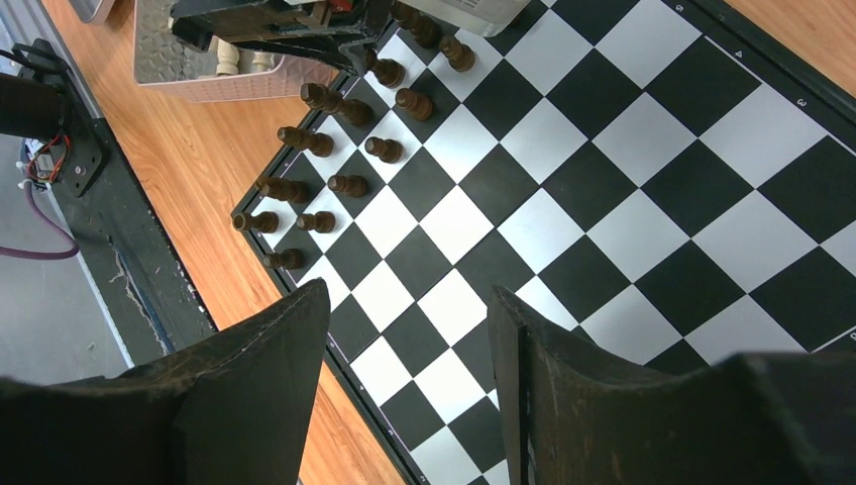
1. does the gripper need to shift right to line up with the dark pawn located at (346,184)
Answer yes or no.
no
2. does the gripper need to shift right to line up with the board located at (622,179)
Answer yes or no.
yes
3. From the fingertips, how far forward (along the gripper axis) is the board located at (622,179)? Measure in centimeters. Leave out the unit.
9.0
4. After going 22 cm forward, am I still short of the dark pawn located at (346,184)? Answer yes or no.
no
